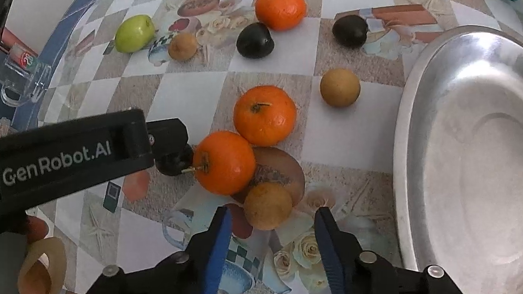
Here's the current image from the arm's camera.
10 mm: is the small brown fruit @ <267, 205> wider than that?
yes
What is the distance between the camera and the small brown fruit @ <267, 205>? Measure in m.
The camera is 0.122 m from the small brown fruit @ <267, 205>.
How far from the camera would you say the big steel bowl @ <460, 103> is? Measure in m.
It's about 0.128 m away.
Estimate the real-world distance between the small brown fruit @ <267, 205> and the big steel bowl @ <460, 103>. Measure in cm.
Approximately 15.3 cm.
